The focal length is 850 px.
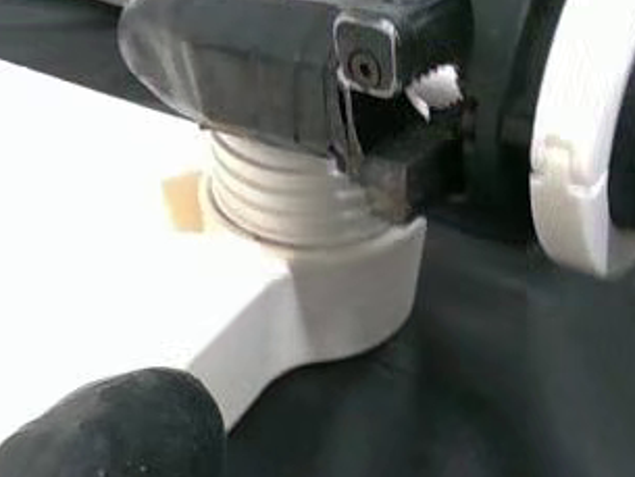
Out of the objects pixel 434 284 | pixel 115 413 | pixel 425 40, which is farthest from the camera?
pixel 434 284

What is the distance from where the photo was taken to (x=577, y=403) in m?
0.178

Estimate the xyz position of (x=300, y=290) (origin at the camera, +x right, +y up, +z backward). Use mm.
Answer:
(-3, -11, -180)

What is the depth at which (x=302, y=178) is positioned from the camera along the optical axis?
0.536ft

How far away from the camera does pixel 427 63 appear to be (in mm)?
112

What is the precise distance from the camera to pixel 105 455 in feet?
0.241

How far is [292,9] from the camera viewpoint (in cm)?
13.1

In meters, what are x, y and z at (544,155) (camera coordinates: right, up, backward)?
(0.029, 0.011, -0.107)

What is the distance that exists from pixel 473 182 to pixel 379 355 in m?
0.078

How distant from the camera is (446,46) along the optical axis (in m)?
0.113

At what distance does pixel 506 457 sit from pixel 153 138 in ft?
0.401

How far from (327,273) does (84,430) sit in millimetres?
106

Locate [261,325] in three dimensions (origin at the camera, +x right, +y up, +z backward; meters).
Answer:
(-0.011, -0.018, -0.177)

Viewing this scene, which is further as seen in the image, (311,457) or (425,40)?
(311,457)

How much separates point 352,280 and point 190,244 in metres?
0.038

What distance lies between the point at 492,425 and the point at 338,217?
0.054 m

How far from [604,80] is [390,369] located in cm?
9.8

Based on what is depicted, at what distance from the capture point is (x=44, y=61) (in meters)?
0.301

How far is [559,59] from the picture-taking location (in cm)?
10.5

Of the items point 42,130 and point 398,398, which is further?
point 42,130

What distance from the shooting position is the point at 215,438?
3.78 inches

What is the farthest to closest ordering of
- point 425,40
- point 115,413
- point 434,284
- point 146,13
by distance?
1. point 434,284
2. point 146,13
3. point 425,40
4. point 115,413

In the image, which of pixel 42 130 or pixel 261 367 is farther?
pixel 42 130
